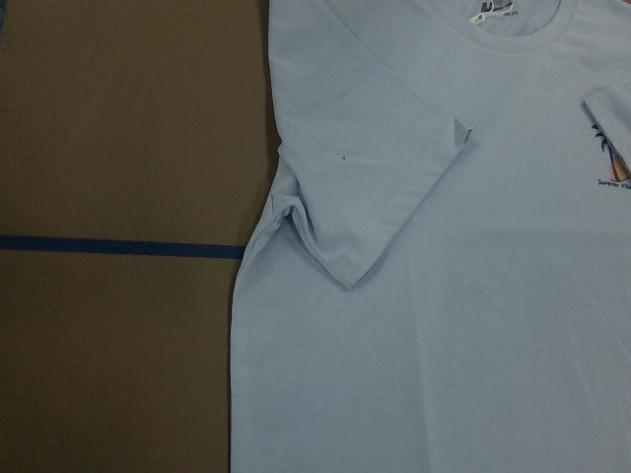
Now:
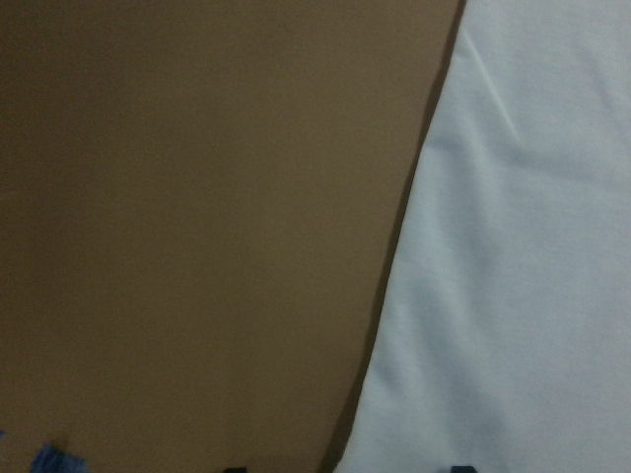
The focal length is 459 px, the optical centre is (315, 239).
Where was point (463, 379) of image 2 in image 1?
out of view
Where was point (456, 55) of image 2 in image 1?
out of view
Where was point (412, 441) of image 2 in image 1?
out of view
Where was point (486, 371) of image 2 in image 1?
out of view
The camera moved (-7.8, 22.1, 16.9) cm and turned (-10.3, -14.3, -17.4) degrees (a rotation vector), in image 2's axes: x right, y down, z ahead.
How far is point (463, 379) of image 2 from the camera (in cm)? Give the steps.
Same point in image 1: out of view, so can't triangulate
Depth ≈ 15.2 cm
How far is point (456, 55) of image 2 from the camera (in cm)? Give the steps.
Same point in image 1: out of view, so can't triangulate
Depth ≈ 15.6 cm
